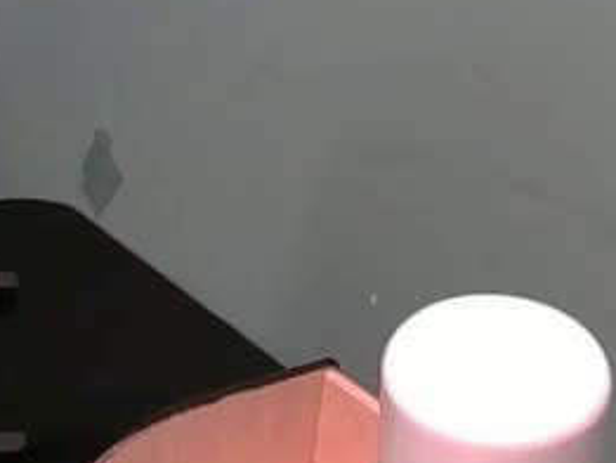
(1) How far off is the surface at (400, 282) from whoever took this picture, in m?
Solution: I'd say 0.536 meters.
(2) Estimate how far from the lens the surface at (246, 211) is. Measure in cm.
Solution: I'd say 64.9 centimeters.
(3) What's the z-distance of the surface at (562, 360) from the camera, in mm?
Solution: Around 129 millimeters.
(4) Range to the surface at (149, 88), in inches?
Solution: 28.5 inches.
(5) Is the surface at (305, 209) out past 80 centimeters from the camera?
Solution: no
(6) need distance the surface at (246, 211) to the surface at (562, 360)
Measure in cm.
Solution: 52.7 centimeters or so.
